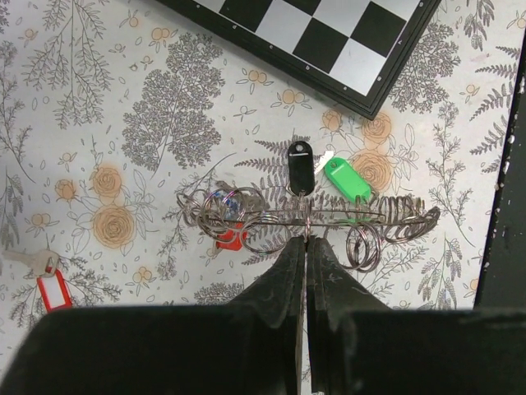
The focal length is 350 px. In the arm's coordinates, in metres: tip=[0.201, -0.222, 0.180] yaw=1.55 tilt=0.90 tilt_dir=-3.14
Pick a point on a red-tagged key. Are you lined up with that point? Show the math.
Red-tagged key: pixel (233, 242)
Spot straight below the gripper: (319, 227)
Offset right in the image ~ -0.078 m
Offset up in the image ~ -0.014 m
Image right, in the arm's axes = (cos(yaw), sin(yaw)) = (cos(1.55), sin(1.55)) = (0.021, 1.000)
Image up, in the arm's axes = (-sin(yaw), cos(yaw)) = (-1.000, 0.021)
Move = offset right * image right + offset up * image up = -0.078 * (0.021, 1.000) + (-0.014) * (-1.000, 0.021) = (0.012, -0.078) m
Goal = tip + move = (0.201, -0.222) + (0.012, -0.078) = (0.213, -0.300) m
Length of the move = sqrt(0.012**2 + (-0.078)**2) = 0.079 m
Lined up (within 0.02 m)? 0.079 >= 0.02, so no
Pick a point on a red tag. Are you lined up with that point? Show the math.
Red tag: pixel (52, 284)
Spot straight below the gripper: (319, 227)
Offset right in the image ~ -0.246 m
Offset up in the image ~ -0.053 m
Image right, in the arm's axes = (cos(yaw), sin(yaw)) = (cos(1.55), sin(1.55)) = (0.021, 1.000)
Image up, in the arm's axes = (-sin(yaw), cos(yaw)) = (-1.000, 0.021)
Move = offset right * image right + offset up * image up = -0.246 * (0.021, 1.000) + (-0.053) * (-1.000, 0.021) = (0.048, -0.247) m
Goal = tip + move = (0.201, -0.222) + (0.048, -0.247) = (0.249, -0.469) m
Length of the move = sqrt(0.048**2 + (-0.247)**2) = 0.252 m
Lined up (within 0.02 m)? 0.252 >= 0.02, so no
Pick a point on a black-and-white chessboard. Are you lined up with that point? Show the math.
Black-and-white chessboard: pixel (339, 43)
Spot straight below the gripper: (319, 227)
Offset right in the image ~ 0.017 m
Offset up in the image ~ 0.154 m
Image right, in the arm's axes = (cos(yaw), sin(yaw)) = (cos(1.55), sin(1.55)) = (0.021, 1.000)
Image up, in the arm's axes = (-sin(yaw), cos(yaw)) = (-1.000, 0.021)
Move = offset right * image right + offset up * image up = 0.017 * (0.021, 1.000) + 0.154 * (-1.000, 0.021) = (-0.154, 0.020) m
Goal = tip + move = (0.201, -0.222) + (-0.154, 0.020) = (0.047, -0.202) m
Length of the move = sqrt((-0.154)**2 + 0.020**2) = 0.155 m
Lined up (within 0.02 m)? 0.155 >= 0.02, so no
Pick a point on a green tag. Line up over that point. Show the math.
Green tag: pixel (349, 183)
Spot straight below the gripper: (319, 227)
Offset right in the image ~ 0.026 m
Offset up in the image ~ 0.039 m
Image right, in the arm's axes = (cos(yaw), sin(yaw)) = (cos(1.55), sin(1.55)) = (0.021, 1.000)
Image up, in the arm's axes = (-sin(yaw), cos(yaw)) = (-1.000, 0.021)
Move = offset right * image right + offset up * image up = 0.026 * (0.021, 1.000) + 0.039 * (-1.000, 0.021) = (-0.038, 0.027) m
Goal = tip + move = (0.201, -0.222) + (-0.038, 0.027) = (0.163, -0.195) m
Length of the move = sqrt((-0.038)**2 + 0.027**2) = 0.047 m
Lined up to begin with (within 0.02 m)? 0.047 >= 0.02, so no
